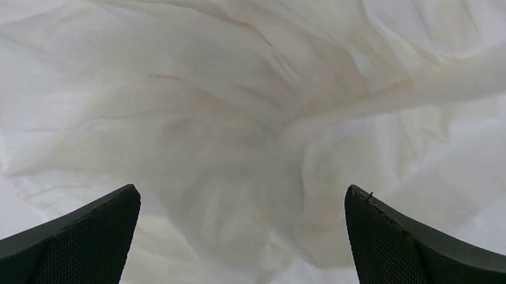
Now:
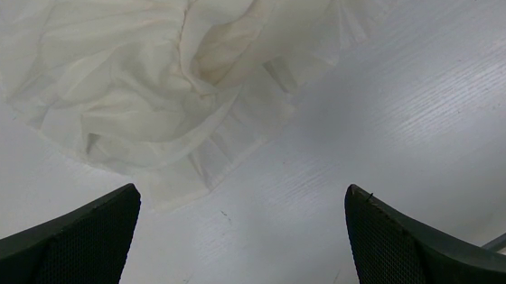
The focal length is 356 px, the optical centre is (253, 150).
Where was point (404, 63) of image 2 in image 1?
hidden
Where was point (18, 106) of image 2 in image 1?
hidden
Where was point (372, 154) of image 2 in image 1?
out of view
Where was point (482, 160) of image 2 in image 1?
out of view
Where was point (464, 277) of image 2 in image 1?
on the gripper
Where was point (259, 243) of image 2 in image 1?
out of view
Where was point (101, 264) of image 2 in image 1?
on the gripper
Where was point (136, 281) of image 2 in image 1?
out of view
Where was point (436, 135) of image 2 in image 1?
out of view
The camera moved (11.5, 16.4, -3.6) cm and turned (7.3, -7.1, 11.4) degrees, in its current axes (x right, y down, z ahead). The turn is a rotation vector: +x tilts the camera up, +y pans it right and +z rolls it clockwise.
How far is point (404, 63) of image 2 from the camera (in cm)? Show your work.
In image 1: hidden, so can't triangulate
Estimated depth ≈ 29.2 cm
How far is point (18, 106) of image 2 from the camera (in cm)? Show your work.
In image 1: hidden, so can't triangulate
Estimated depth ≈ 28.3 cm
